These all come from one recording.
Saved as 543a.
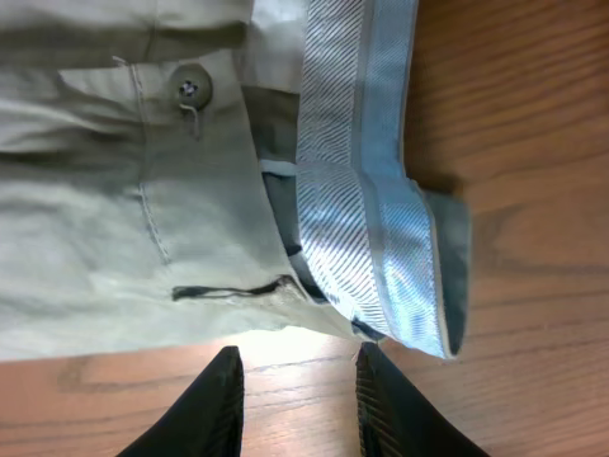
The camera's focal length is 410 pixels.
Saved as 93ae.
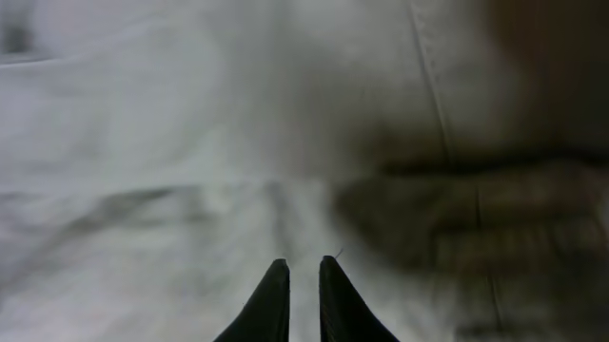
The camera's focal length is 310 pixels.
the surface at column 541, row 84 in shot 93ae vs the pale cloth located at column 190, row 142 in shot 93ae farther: the pale cloth located at column 190, row 142 in shot 93ae
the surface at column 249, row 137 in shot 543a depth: 16.8 cm
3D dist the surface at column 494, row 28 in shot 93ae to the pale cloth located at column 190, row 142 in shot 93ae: 11.7 cm
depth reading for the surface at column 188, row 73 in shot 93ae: 13.7 cm
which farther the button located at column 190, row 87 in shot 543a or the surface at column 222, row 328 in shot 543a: the surface at column 222, row 328 in shot 543a
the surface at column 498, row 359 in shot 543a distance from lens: 23.5 cm
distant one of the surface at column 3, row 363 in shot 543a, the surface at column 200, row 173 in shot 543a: the surface at column 3, row 363 in shot 543a
